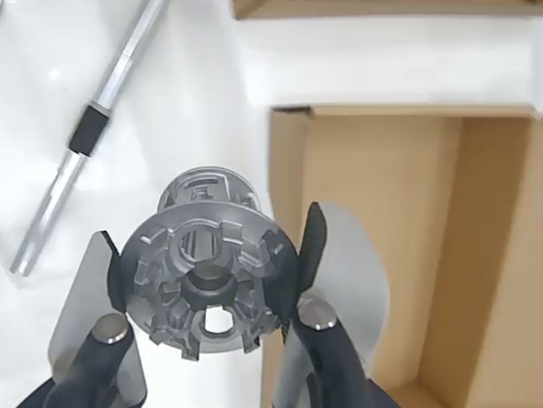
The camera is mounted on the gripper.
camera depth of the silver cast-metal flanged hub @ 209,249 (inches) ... 4.3
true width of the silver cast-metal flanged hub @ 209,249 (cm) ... 4.9
